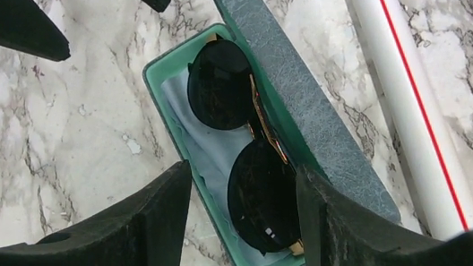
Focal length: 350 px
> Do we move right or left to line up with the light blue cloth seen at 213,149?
That's left.
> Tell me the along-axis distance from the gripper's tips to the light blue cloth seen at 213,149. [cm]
5.1 centimeters in the pointing direction.
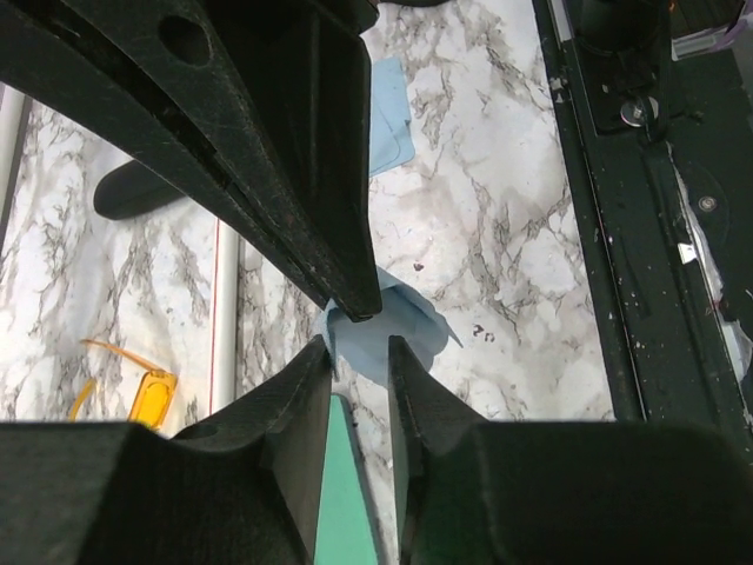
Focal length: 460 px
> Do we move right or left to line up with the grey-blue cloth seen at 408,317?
That's right.
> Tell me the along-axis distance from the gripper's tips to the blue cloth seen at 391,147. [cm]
32.6 centimeters in the pointing direction.
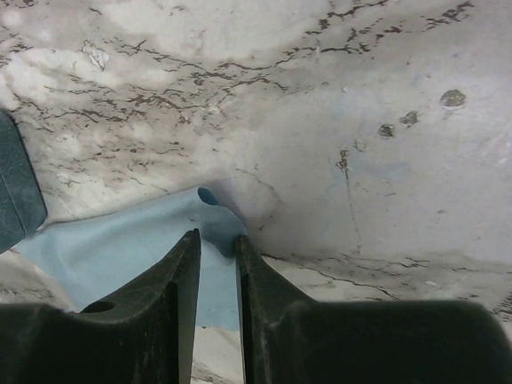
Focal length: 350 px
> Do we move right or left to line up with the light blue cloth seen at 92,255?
That's left.
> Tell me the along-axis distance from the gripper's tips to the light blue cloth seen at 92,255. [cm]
1.8 centimeters in the pointing direction.
